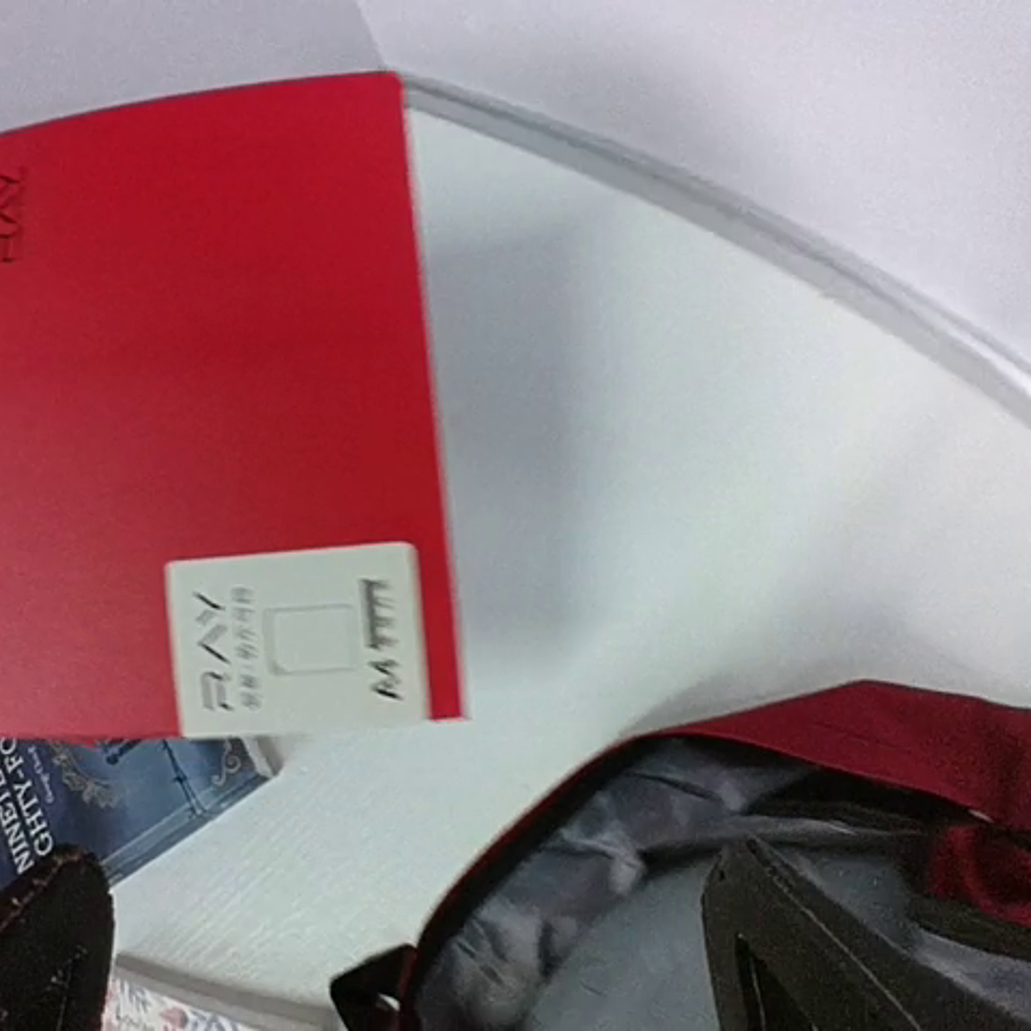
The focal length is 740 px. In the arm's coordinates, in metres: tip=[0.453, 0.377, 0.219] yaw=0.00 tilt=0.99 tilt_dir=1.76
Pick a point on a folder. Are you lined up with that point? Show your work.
Folder: pixel (86, 387)
Spot straight below the gripper: (566, 882)
Error right in the picture ≈ -0.128 m
Error up in the picture ≈ 0.150 m
Picture right, in the arm's axes = (cos(yaw), sin(yaw)) = (cos(0.00), sin(0.00)) = (1.000, 0.000)
Picture up, in the arm's axes = (-sin(yaw), cos(yaw)) = (0.000, 1.000)
Move = error right · picture right + error up · picture up = -0.128 · (1.000, 0.000) + 0.150 · (0.000, 1.000) = (-0.128, 0.150) m
Target = tip + move = (0.453, 0.377) + (-0.128, 0.150) = (0.325, 0.527) m
Length of the move = √((-0.128)² + 0.150²) = 0.197 m
Lined up (within 0.02 m)? 0.197 ≥ 0.02, so no
